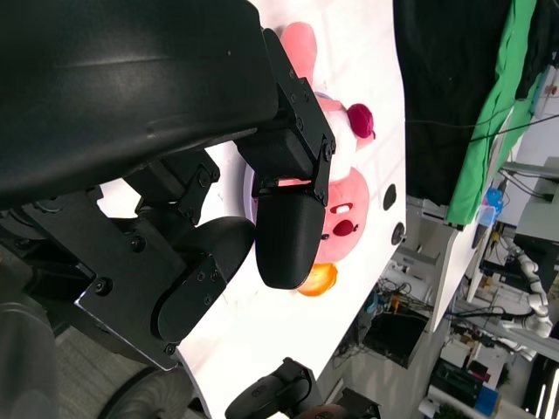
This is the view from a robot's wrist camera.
> Taking depth into account, what's the distance between the surface at 196,348 and the surface at 218,299?
5.8 cm
> Identify whichever of the doll @ 345,219 and the surface at 399,328 lies farther from the camera.
The surface at 399,328
